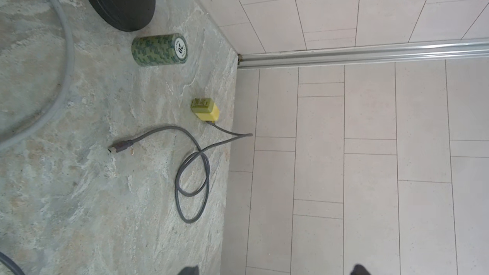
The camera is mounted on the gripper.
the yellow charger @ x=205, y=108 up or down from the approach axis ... down
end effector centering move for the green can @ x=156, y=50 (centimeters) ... left 15.7, up 1.7
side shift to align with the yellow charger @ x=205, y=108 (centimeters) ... left 12.9
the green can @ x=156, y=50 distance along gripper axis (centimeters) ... 29.3
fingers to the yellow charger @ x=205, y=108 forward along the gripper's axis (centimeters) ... 39.2
